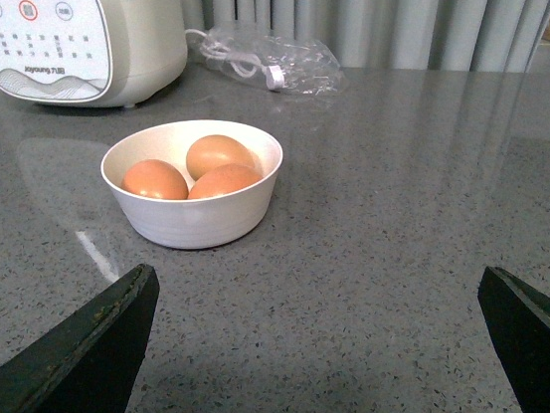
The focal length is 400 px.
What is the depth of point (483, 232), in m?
0.276
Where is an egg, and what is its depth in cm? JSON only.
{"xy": [153, 178], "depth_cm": 24.9}
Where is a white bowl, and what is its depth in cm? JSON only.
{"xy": [209, 222], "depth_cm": 23.3}
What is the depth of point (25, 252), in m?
0.249
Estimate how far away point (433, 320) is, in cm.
20.9
